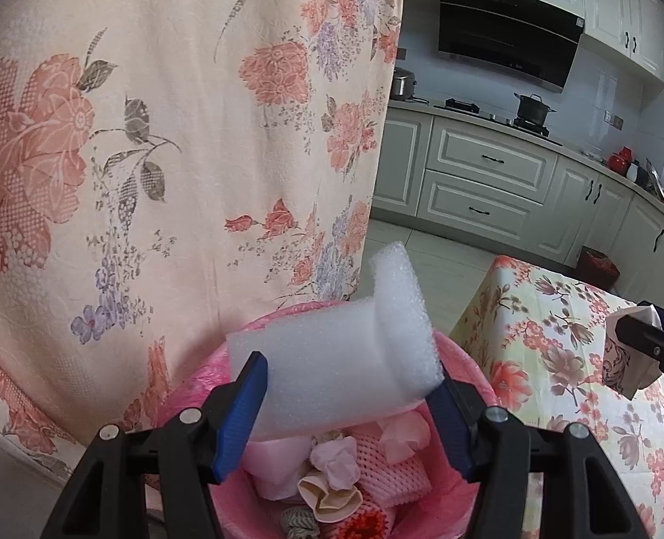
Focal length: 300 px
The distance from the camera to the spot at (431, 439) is 0.27 metres.
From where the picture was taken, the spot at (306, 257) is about 0.39 metres away.
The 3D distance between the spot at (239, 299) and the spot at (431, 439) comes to 0.25 metres.
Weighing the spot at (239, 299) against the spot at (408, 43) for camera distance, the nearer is the spot at (239, 299).
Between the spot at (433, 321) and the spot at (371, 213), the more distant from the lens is the spot at (371, 213).
